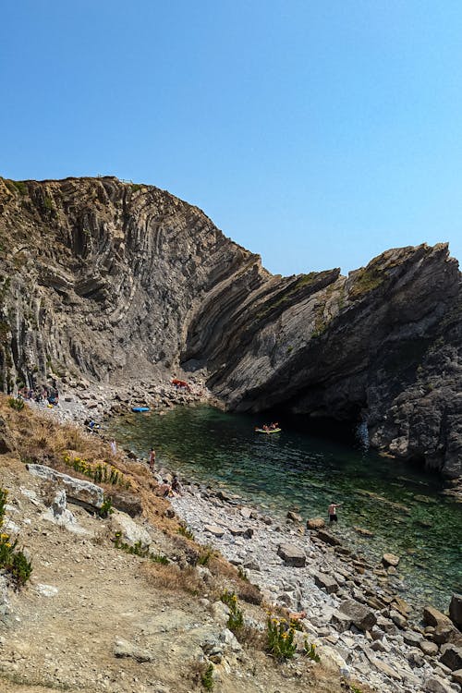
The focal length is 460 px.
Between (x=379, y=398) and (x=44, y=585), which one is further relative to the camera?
(x=379, y=398)

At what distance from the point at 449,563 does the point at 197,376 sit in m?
50.7

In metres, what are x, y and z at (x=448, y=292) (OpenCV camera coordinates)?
(28.37, -7.05, 59.34)

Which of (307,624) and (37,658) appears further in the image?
(307,624)

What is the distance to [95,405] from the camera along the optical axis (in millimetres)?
50594

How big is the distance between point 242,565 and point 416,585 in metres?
9.26

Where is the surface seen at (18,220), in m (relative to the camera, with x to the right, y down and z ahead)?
(-27.85, -16.50, 59.53)

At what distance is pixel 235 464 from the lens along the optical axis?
1554 inches

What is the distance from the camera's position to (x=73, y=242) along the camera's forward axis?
65812mm

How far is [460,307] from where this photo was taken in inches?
2271

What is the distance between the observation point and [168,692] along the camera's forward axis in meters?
8.03

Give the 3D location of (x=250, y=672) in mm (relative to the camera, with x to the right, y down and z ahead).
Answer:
(426, 6988, 9766)

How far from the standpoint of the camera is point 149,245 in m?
75.0

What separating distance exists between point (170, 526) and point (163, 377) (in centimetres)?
5067

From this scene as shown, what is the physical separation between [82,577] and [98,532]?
8.15 ft

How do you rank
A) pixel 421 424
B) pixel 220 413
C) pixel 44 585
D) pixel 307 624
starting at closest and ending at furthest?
pixel 44 585
pixel 307 624
pixel 421 424
pixel 220 413

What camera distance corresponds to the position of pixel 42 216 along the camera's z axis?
63969 millimetres

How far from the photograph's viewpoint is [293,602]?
717 inches

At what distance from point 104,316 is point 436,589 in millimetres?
54153

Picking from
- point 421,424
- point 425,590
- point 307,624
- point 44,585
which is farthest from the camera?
point 421,424

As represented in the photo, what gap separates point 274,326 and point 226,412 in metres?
14.8

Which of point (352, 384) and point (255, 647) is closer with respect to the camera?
point (255, 647)

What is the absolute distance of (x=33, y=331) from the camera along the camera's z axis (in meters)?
52.0
